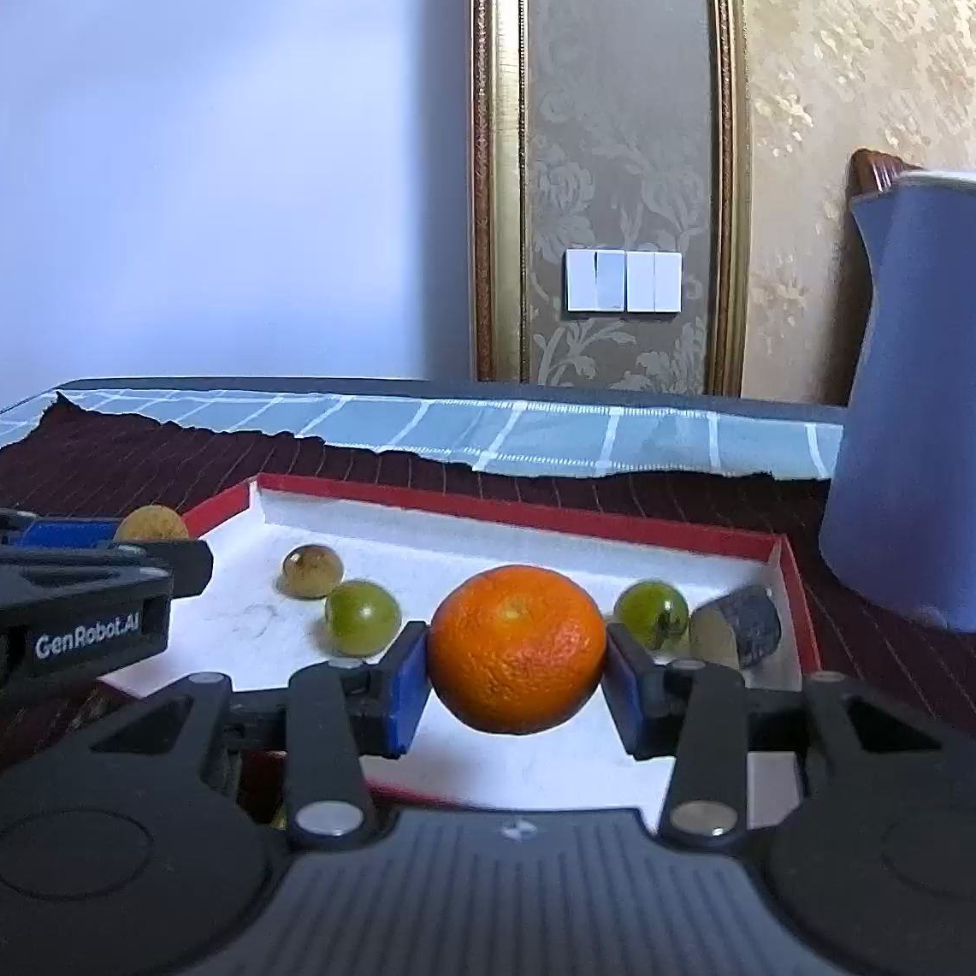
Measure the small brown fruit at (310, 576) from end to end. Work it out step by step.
Physical size ≈ 2.8 cm
Edge pixels: (310, 544), (310, 600)
Apparent size = 600 − 544 = 56 px
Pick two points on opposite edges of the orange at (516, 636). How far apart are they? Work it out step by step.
Physical size ≈ 3.7 cm
Edge pixels: (516, 564), (516, 735)
Apparent size = 735 − 564 = 171 px
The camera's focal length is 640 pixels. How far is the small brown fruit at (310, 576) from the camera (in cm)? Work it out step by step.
Depth = focal length × physical size ÷ apparent size = 640 × 2.8 ÷ 56 = 32.0 cm
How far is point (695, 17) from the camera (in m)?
0.737
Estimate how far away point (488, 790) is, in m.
0.206
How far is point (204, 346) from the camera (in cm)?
95.8
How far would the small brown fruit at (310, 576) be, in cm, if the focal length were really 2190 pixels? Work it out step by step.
Depth = focal length × physical size ÷ apparent size = 2190 × 2.8 ÷ 56 = 109.5 cm
